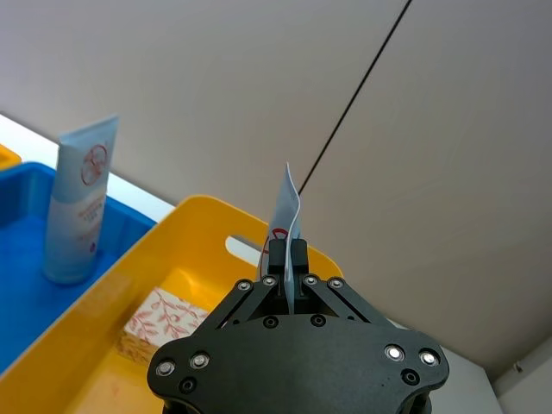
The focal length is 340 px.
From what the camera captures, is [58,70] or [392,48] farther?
[58,70]

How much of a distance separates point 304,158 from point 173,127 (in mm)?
200

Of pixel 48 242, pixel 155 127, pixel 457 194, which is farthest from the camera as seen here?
pixel 155 127

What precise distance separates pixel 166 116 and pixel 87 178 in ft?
0.79

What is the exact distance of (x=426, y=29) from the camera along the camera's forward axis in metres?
0.38

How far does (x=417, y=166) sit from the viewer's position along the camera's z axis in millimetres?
449

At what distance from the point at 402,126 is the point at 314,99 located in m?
0.12

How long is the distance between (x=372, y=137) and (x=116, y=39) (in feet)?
1.22

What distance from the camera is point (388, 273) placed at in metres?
0.53

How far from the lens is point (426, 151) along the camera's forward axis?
43.8cm

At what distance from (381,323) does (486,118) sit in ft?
1.26

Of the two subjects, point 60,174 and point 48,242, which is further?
point 48,242

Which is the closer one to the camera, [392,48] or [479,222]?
[392,48]

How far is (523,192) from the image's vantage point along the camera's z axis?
0.43 meters

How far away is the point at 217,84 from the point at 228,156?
102 millimetres

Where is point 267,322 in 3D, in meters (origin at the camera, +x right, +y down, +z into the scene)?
(-0.003, 0.041, 0.120)

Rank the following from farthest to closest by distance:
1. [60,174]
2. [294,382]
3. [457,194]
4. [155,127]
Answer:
[155,127] → [457,194] → [60,174] → [294,382]

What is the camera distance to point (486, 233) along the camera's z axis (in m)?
0.46

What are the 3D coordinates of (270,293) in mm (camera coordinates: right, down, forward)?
(-3, 38, 146)

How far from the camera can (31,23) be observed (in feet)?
1.56

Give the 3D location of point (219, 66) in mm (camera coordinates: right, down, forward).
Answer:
(-77, -184, 448)

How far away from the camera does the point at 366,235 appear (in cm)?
51.0

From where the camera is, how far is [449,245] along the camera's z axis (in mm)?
483
